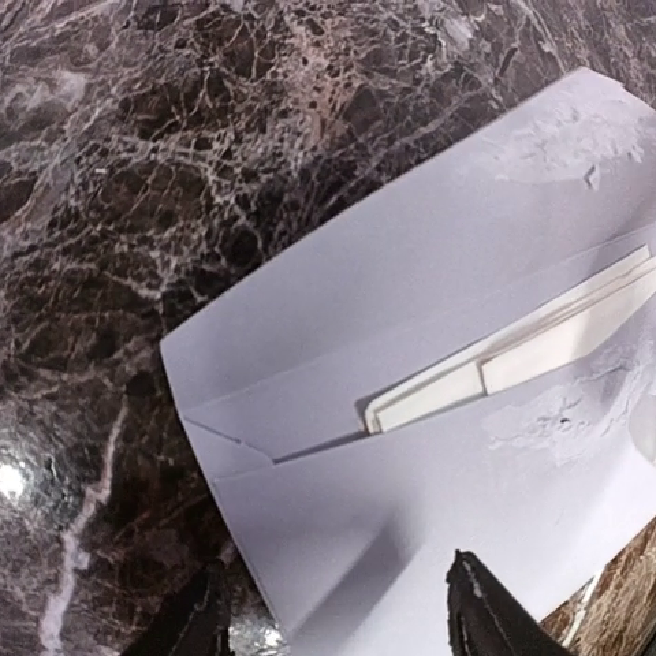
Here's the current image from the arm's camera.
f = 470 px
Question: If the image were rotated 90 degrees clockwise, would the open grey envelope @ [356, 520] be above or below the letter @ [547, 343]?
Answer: above

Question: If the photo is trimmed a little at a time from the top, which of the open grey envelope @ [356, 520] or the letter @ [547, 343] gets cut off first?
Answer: the letter

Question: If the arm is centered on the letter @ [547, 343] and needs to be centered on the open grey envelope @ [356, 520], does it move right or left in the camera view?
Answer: left

